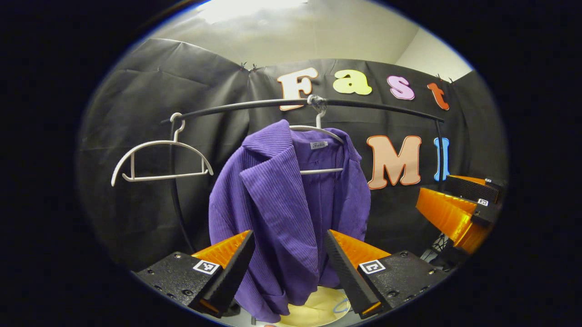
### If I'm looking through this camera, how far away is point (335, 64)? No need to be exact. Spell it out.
Seventy centimetres

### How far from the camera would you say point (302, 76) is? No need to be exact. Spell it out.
Seventy-six centimetres

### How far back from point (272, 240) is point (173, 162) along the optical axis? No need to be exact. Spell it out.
Ten centimetres

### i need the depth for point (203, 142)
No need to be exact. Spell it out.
Fifty-seven centimetres

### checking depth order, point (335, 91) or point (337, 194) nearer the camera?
Point (337, 194)

